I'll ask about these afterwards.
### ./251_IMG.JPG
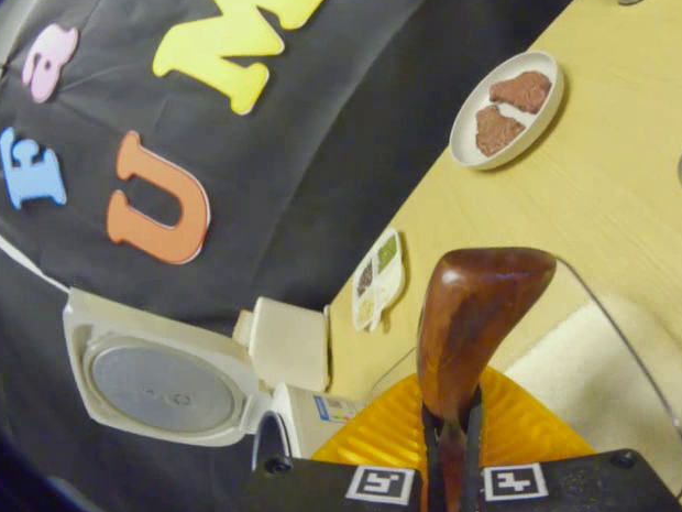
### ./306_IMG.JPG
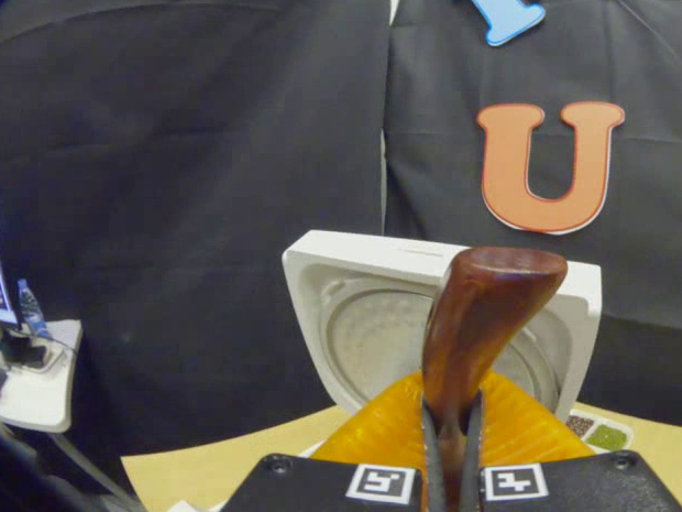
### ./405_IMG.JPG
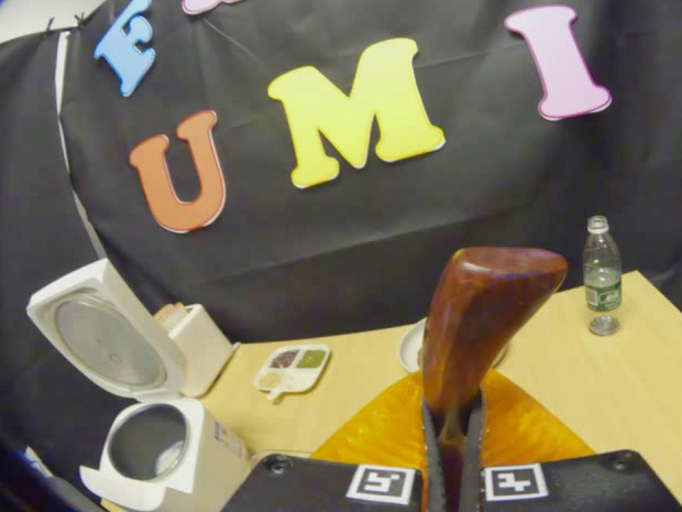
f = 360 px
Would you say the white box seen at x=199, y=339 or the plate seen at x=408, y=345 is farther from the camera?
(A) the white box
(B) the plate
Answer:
A
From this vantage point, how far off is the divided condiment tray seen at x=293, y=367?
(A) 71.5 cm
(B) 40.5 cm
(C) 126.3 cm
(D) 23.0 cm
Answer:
A
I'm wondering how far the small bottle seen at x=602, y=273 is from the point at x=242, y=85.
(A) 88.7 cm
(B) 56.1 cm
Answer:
A
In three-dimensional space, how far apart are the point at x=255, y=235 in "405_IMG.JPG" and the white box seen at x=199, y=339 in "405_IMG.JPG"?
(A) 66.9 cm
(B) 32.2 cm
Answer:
B
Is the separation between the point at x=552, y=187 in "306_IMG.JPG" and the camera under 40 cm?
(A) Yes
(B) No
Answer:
B
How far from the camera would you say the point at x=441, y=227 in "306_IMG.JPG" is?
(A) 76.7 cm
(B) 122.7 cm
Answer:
A
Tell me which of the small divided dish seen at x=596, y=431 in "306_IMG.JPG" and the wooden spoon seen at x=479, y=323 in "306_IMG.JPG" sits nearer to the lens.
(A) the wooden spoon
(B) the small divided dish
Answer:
A
